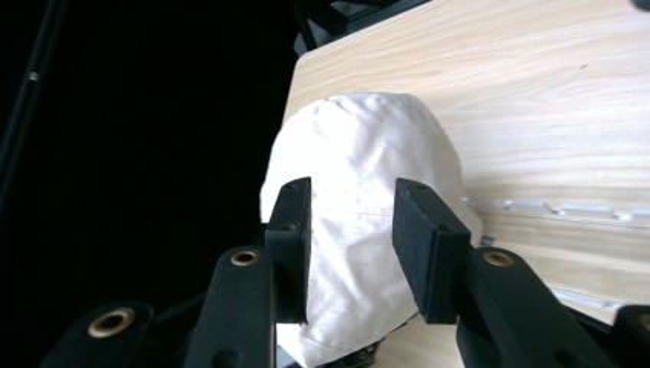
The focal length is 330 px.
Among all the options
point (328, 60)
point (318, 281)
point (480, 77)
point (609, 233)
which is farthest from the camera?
point (328, 60)

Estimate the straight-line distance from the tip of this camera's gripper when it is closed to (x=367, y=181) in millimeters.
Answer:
114

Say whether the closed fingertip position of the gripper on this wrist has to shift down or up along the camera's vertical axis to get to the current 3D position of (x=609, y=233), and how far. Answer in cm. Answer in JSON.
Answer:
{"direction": "down", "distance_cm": 3.4}

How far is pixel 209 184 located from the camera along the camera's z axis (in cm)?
109.7

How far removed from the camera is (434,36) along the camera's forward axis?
0.438 metres

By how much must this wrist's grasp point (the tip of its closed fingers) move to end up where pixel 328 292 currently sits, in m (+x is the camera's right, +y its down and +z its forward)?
(-0.006, 0.063, 0.102)

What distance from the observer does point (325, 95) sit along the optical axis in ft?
1.902

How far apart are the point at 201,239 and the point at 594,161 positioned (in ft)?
3.452

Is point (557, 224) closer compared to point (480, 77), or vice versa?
point (557, 224)

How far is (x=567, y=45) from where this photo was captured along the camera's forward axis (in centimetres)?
32.1

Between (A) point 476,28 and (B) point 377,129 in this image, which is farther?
(A) point 476,28

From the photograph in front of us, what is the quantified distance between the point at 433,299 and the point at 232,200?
1.128 meters

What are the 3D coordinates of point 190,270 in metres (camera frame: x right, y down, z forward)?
(-0.436, 0.284, 1.084)

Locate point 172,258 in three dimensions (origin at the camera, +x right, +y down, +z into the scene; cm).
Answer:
(-47.9, 23.6, 104.7)

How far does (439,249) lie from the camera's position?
0.244 ft

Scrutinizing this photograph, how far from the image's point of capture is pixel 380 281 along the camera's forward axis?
216 millimetres

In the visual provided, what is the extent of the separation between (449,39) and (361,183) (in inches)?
11.74

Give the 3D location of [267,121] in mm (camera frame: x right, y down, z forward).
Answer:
(-208, -226, 1222)

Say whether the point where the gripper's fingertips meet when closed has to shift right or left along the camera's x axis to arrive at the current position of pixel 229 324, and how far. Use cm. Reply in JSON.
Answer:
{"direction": "left", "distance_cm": 2.4}

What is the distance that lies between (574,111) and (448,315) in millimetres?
318

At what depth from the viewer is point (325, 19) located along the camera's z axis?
1.154 metres

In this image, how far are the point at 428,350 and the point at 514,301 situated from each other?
0.352 metres

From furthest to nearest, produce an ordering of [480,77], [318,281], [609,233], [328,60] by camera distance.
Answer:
[328,60]
[480,77]
[609,233]
[318,281]

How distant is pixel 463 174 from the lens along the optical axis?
371mm

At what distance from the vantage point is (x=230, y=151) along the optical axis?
1131 millimetres

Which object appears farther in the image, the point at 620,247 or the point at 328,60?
the point at 328,60

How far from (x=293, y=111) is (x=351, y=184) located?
44.9 centimetres
